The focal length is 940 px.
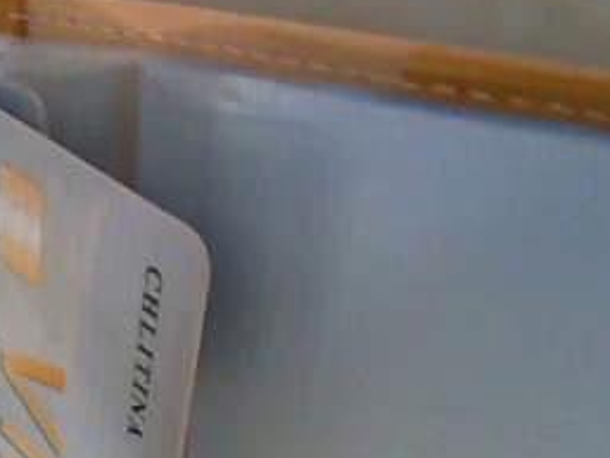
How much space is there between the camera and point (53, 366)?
105 millimetres

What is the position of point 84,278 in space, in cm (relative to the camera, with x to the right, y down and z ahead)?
(-2.4, 0.5, 10.0)

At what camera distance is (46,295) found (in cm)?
10.4

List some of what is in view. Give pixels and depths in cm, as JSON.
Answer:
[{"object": "vip card", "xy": [13, 380], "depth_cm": 11.1}]

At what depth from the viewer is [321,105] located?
9.4 cm

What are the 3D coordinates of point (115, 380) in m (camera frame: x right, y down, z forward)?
(-0.020, 0.016, 0.099)

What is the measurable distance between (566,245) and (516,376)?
0.013 metres

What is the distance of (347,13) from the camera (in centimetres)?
9.5

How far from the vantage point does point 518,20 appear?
3.49 inches

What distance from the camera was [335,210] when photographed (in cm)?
9.5

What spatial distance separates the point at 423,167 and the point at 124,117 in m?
0.036

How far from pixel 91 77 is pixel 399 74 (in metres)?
0.036

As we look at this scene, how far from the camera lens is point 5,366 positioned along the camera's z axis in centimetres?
11.1

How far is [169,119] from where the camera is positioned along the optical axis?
0.103 metres

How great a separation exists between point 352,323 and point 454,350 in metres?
0.011
